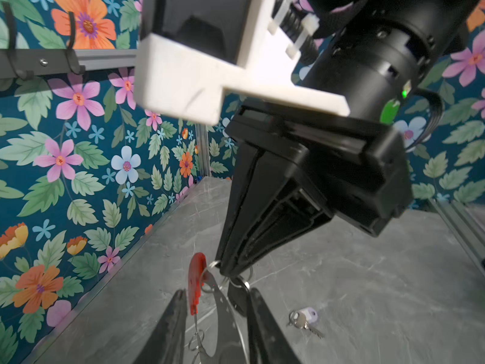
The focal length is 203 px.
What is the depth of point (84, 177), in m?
0.409
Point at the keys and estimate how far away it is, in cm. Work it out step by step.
Position in the image: (303, 318)
Endpoints: (304, 329), (313, 309)
Span in the image = sqrt((313 - 304)^2 + (329 - 309)^2) = 22 px
Actual span: about 3.7 cm
Depth = focal length * actual span / span in the image = 203 * 3.7 / 22 = 34.1 cm
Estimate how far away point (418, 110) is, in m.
0.522
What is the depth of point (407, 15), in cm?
10.1
